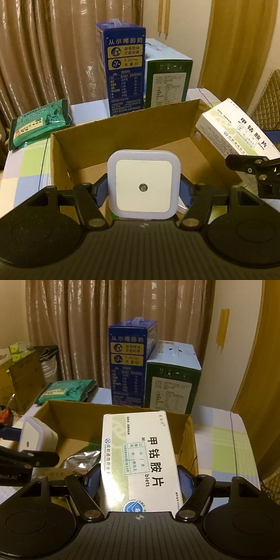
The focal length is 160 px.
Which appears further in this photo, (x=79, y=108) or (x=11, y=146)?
(x=79, y=108)

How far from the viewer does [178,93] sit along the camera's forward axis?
411mm

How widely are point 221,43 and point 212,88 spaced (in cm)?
22.6

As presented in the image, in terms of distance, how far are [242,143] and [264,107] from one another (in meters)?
0.810

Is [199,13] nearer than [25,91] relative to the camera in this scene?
Yes

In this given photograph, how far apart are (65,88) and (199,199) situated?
4.510ft

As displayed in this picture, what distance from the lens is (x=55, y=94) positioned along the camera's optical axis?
3.855ft

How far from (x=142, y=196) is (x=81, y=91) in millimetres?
1385

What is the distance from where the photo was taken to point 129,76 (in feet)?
1.136

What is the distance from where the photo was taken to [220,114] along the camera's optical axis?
0.180 m

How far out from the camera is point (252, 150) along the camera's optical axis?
6.21 inches

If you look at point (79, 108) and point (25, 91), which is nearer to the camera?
point (79, 108)

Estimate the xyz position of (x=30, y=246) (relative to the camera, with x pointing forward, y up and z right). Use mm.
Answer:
(38, -39, -40)

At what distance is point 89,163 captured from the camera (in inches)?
13.86

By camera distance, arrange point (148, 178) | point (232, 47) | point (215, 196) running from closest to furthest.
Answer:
point (215, 196), point (148, 178), point (232, 47)

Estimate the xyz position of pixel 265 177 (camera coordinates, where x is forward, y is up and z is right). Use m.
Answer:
(0.099, -0.031, 0.102)

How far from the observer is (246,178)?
15.3 centimetres

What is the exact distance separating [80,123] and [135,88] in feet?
0.696

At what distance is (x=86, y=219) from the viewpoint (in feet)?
0.205

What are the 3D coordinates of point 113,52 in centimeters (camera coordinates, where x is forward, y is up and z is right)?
(29.4, 18.0, -5.6)

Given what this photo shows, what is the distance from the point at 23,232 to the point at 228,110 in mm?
227

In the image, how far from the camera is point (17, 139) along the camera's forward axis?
0.369m

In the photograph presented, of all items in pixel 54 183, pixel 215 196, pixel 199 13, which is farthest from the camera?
pixel 199 13
